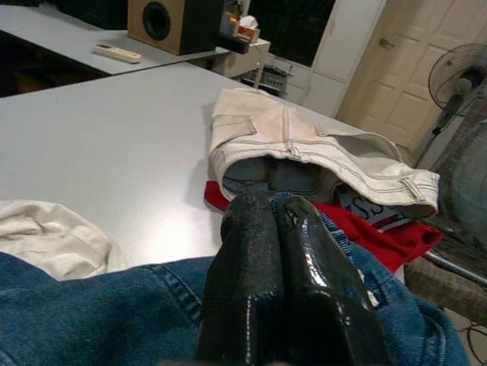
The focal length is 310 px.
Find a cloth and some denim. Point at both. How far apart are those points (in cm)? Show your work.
Cloth: pixel (262, 141), depth ≈ 44.9 cm
Denim: pixel (135, 316), depth ≈ 14.4 cm
Difference in the image plane ≈ 14.7 cm
Depth difference = 44.9 - 14.4 = 30.5 cm
Total distance = √(difference in the image plane² + depth difference²) = √(14.7² + 30.5²) = 33.9 cm
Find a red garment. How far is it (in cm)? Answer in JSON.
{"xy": [398, 245], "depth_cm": 43.2}
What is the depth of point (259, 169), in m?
0.492
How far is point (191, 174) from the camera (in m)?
0.489
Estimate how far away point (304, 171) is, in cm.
48.6
